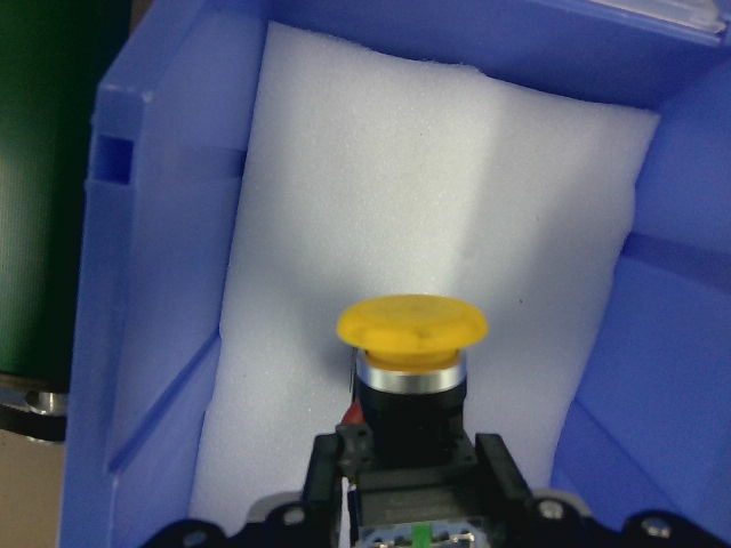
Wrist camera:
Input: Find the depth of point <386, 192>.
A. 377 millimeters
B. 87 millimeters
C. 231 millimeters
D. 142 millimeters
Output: C.
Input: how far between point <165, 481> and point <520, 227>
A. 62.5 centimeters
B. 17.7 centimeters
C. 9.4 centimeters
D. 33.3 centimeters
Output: B.
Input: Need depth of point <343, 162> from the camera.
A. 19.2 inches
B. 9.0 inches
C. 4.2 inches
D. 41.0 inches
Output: B.
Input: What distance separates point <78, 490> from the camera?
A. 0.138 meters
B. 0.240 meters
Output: A.
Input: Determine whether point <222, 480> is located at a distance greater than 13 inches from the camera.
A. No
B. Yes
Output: A.
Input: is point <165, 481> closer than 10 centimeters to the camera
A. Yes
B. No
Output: B.
